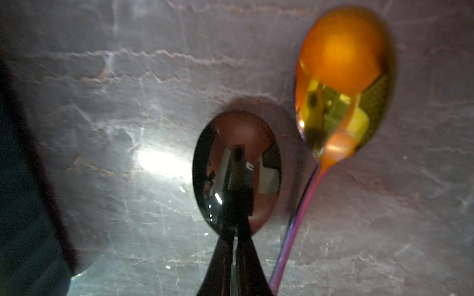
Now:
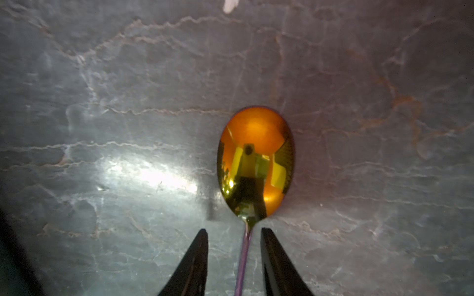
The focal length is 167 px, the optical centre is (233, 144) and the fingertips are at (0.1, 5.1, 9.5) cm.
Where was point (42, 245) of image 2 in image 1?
[71, 183]
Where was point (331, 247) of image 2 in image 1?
[404, 217]
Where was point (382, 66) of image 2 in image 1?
out of view
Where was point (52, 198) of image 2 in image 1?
[86, 124]
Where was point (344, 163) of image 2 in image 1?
[449, 100]
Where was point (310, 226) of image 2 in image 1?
[384, 185]
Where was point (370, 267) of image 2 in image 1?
[447, 248]
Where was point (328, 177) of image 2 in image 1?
[423, 118]
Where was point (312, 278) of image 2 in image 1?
[371, 255]
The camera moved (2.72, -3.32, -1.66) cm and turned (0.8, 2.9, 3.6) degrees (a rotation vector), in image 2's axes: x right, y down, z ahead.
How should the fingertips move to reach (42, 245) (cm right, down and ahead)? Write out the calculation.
Same point in image 1: (71, 183)
Lens distortion: small, but non-square pixels can throw off triangulation
Depth: about 10.9 cm
Right of the camera: about -12.5 cm
Down from the camera: about 6.2 cm
From the fingertips = (right, down, depth) - fingertips = (-12.5, 6.2, 10.9) - (0.1, 5.1, 9.5) = (-12.6, 1.1, 1.4) cm
If I closed now, would that point be between the fingertips? no
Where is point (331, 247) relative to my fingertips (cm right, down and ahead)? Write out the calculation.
Same point in image 1: (404, 217)
Lens distortion: small
Without the rotation = (404, 217) rotated by (-0.8, -2.9, -3.6) degrees = (392, 206)
Parallax in x = 392 - 331 = 61 px
Pixels from centre = 392 - 233 = 159 px
Depth = (focal length * move right - pixels from centre * move ahead) / parallax = (167 * 2.72 - 159 * (-1.66)) / 61 = (454.24 - (-263.94)) / 61 = 718.18 / 61 = 11.8 cm
Right of the camera: about 7.0 cm
Down from the camera: about 6.8 cm
From the fingertips = (right, down, depth) - fingertips = (7.0, 6.8, 11.8) - (0.1, 5.1, 9.5) = (6.9, 1.7, 2.3) cm
If I closed now, would that point be between the fingertips? no
